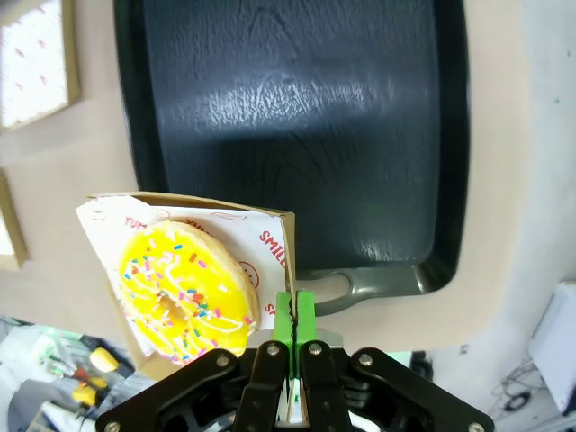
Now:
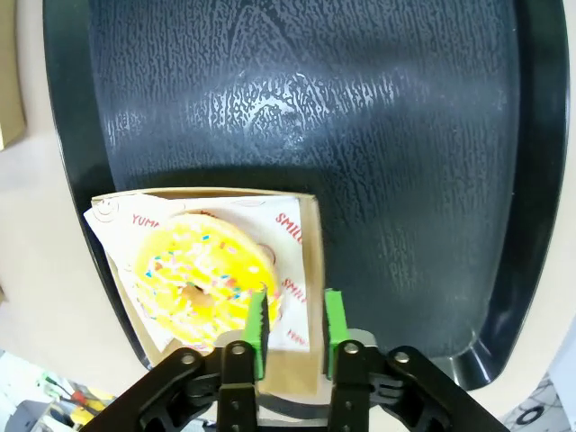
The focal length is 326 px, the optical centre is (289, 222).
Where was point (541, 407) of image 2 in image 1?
[527, 392]
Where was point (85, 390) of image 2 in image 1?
[87, 367]
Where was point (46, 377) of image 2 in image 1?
[50, 355]
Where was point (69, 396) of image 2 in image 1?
[72, 372]
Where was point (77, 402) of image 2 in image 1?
[80, 379]
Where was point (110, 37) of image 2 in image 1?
[163, 27]
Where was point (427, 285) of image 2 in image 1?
[386, 199]
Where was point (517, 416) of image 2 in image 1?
[503, 401]
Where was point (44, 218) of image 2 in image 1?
[88, 167]
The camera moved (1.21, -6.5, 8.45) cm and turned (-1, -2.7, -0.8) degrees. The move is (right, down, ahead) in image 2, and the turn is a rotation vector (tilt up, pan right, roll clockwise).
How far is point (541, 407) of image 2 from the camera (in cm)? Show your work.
In image 1: (527, 392)
Lens distortion: too large to triangulate
Estimated depth ≈ 142.5 cm
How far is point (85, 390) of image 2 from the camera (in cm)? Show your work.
In image 1: (87, 367)
Lens distortion: too large to triangulate
Estimated depth ≈ 59.5 cm
